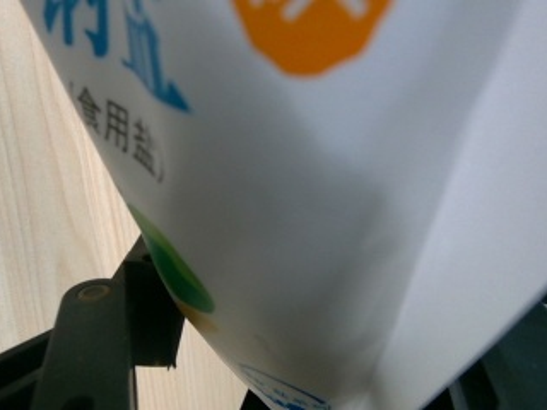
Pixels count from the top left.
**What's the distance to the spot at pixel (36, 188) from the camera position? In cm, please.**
approximately 17.6 cm

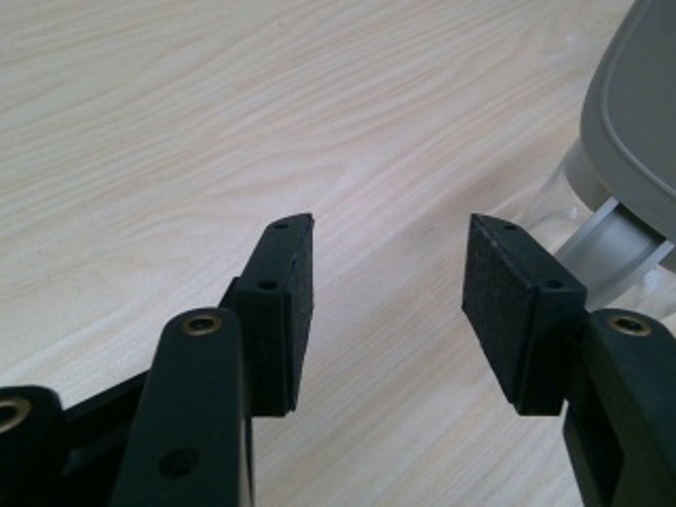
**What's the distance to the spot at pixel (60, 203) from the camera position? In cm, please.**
approximately 22.0 cm

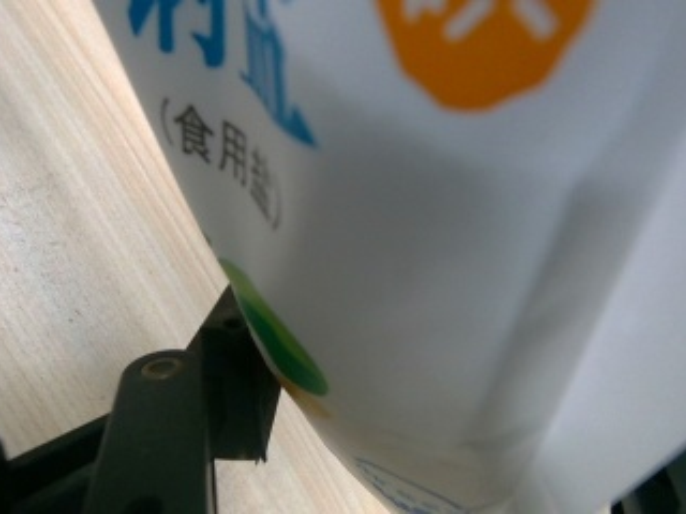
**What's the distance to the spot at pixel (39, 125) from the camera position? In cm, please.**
approximately 16.4 cm

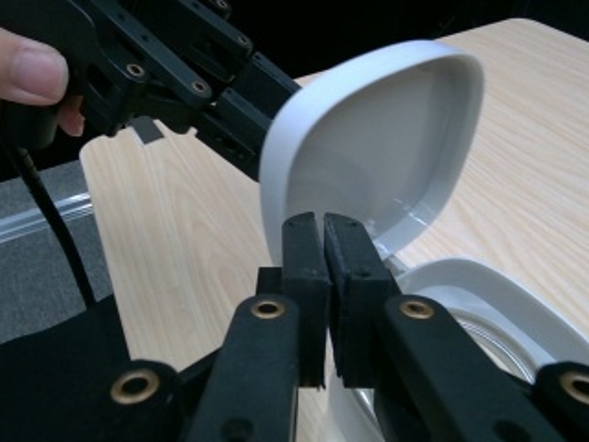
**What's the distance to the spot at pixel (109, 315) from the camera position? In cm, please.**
approximately 27.1 cm

